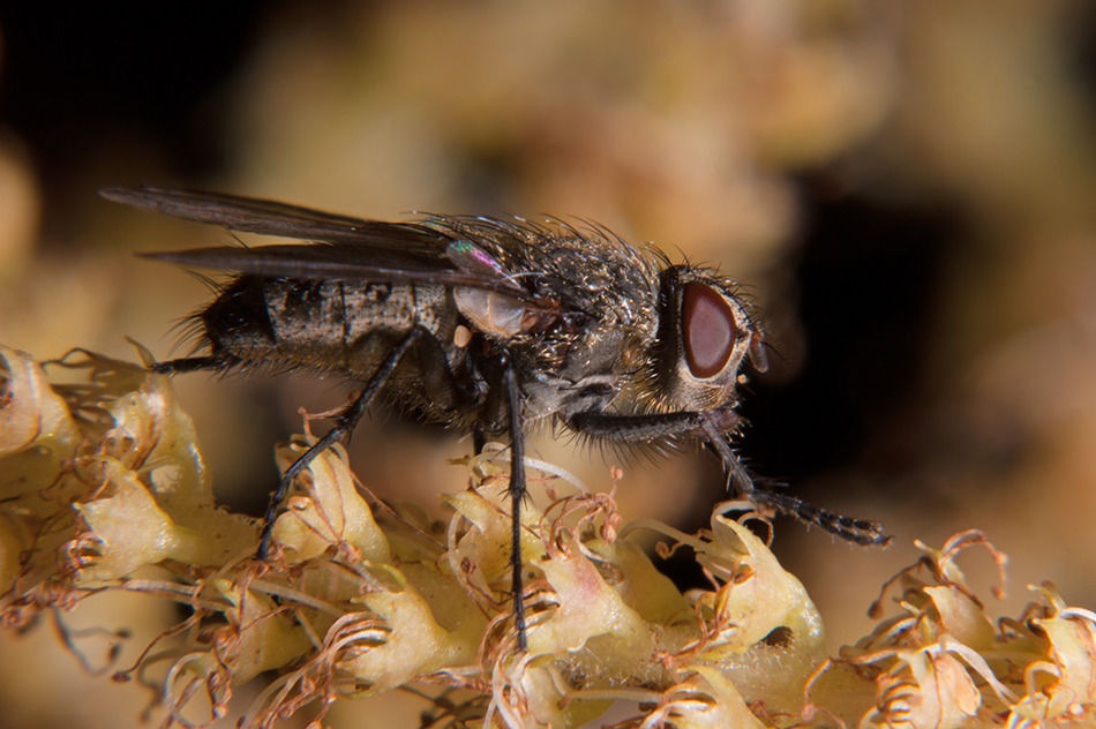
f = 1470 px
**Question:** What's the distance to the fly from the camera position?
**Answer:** 20mm

